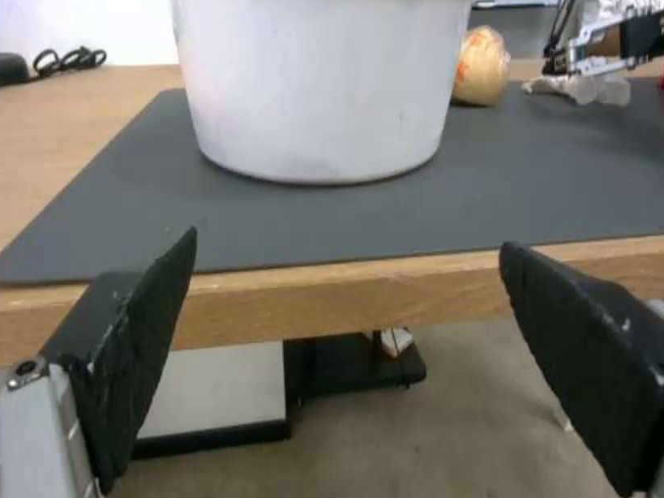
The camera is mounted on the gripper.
Order the mat at (494, 179) and the bowl at (316, 65) by distance to the camera: which is closest?
bowl

How far into the scene is the table at (25, 155), counting from the camera, in meters?
0.283

Say the depth of the point at (569, 473). Report lengths in meters.
1.028

